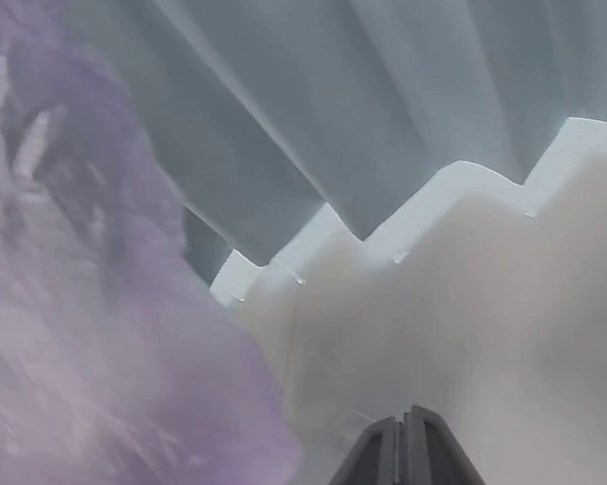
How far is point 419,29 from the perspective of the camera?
12.72 inches

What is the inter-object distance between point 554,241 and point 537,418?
0.656 feet

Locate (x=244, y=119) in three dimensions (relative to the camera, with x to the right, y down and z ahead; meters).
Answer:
(-0.085, -0.167, 0.505)

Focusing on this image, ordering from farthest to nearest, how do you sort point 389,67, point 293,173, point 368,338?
1. point 293,173
2. point 368,338
3. point 389,67

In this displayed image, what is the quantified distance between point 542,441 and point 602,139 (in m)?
0.390

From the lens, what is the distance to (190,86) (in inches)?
18.10

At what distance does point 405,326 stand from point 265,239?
0.269 meters

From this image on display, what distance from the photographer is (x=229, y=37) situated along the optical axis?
0.327m

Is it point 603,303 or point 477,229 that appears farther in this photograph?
point 477,229

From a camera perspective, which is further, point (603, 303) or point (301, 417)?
point (301, 417)

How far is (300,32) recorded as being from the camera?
34.8 cm

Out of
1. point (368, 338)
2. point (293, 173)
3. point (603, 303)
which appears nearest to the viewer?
point (603, 303)

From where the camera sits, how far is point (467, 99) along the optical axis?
0.353 meters

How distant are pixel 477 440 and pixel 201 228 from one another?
1.808ft

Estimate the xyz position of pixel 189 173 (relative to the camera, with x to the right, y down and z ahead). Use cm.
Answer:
(-15.7, -9.2, 50.8)

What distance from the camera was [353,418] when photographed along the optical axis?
402 millimetres

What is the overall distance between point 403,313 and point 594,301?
0.224m

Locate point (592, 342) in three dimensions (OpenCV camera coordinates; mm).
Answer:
(264, 98, 267)

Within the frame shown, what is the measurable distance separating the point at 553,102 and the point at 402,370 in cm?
37.1

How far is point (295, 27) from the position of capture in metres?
0.344

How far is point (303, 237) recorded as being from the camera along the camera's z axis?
625 millimetres

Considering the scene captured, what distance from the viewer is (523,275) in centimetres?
35.5

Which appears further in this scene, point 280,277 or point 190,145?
point 280,277
